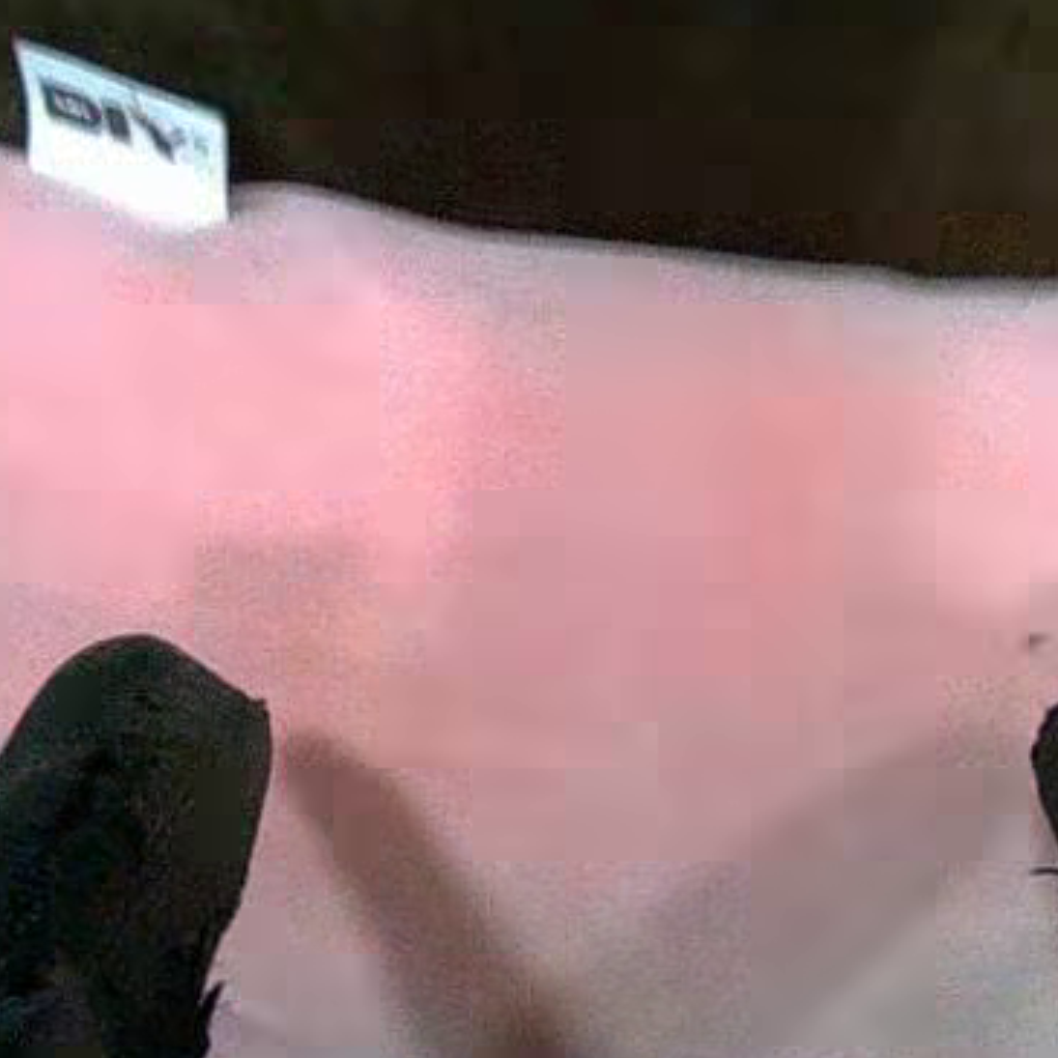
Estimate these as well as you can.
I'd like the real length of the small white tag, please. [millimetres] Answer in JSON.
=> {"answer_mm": 25}
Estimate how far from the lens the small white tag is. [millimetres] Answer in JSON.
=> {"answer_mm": 136}
